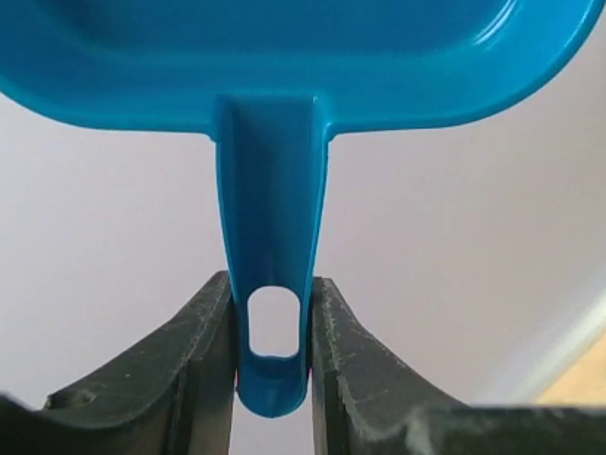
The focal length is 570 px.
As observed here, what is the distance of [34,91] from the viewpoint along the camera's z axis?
0.10 metres

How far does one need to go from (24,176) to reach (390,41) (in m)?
0.37

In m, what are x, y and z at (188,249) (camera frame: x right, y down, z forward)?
(-0.091, 0.017, 0.452)

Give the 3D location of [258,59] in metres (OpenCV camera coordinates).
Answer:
(-0.009, -0.035, 0.117)

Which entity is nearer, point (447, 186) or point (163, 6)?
point (163, 6)

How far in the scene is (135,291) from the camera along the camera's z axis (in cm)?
47.7

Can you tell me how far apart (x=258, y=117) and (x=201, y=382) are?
0.161 feet

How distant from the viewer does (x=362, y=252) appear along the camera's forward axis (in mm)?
442

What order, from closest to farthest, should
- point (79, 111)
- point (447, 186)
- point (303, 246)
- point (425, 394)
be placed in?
point (425, 394)
point (79, 111)
point (303, 246)
point (447, 186)

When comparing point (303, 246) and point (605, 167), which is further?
point (605, 167)

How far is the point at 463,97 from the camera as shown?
107 millimetres

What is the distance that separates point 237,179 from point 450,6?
56mm

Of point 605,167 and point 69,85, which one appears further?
point 605,167

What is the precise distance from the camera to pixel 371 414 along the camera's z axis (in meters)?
0.07

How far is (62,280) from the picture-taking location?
0.47 metres

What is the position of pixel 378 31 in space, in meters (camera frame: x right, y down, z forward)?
(0.016, -0.041, 0.116)

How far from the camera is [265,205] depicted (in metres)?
0.12

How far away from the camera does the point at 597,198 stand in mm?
434

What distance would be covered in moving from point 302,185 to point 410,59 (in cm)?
3.6

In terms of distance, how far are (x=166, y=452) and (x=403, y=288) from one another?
41.9 cm

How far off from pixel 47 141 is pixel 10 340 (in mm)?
208

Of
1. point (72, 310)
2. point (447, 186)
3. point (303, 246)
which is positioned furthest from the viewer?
point (72, 310)

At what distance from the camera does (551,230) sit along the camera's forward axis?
0.45 meters
